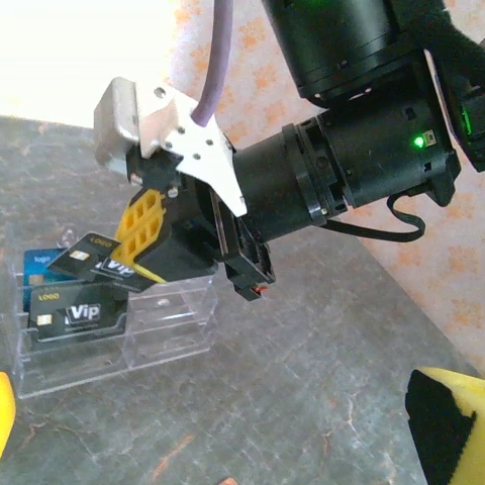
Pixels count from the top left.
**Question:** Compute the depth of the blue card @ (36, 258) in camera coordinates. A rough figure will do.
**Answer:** Around 32 cm.

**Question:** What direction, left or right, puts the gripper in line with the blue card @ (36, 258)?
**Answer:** Confirmed: left.

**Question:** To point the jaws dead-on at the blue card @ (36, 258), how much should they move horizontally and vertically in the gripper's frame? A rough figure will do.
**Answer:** Shift 14 cm left and 8 cm down.

